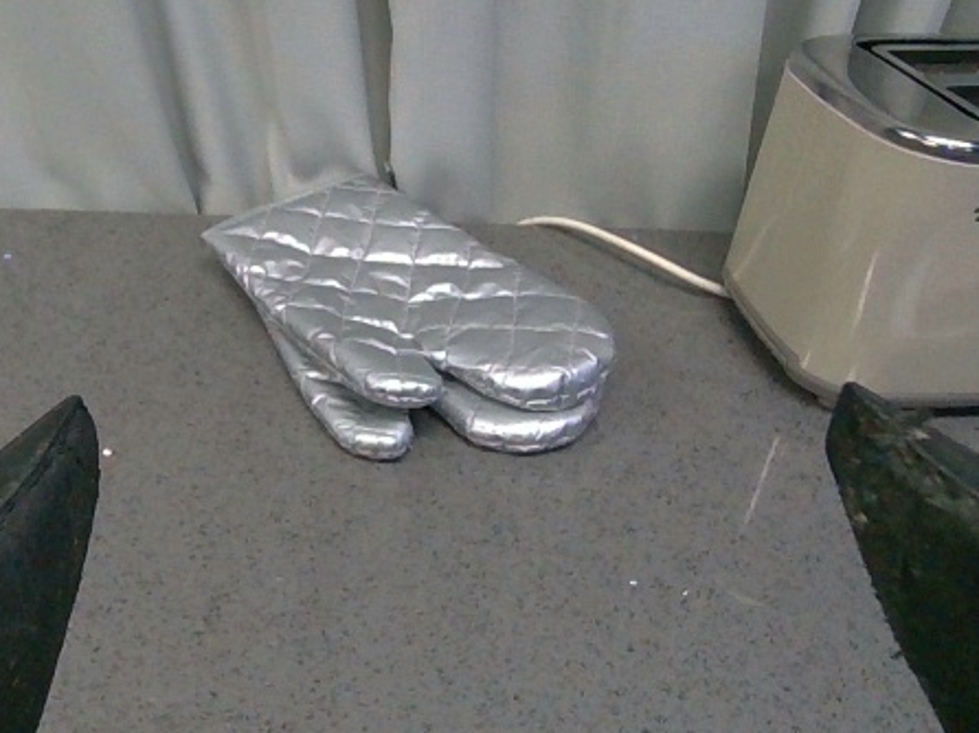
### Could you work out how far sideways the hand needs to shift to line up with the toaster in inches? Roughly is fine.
11 in right

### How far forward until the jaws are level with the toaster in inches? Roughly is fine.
12 in

